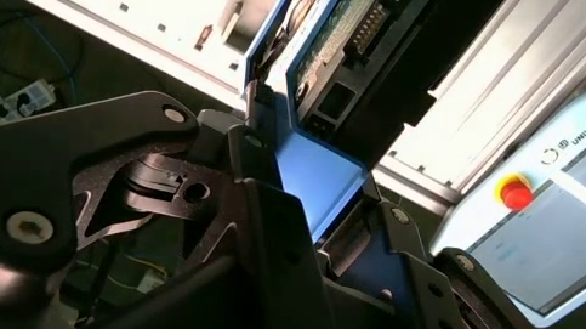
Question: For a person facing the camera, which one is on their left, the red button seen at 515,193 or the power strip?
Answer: the red button

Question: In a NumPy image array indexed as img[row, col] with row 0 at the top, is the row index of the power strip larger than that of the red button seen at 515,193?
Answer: no

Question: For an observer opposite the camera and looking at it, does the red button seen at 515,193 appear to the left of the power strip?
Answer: yes

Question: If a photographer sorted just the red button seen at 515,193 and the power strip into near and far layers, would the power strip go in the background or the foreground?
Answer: the background

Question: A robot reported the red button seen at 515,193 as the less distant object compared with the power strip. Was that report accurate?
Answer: yes

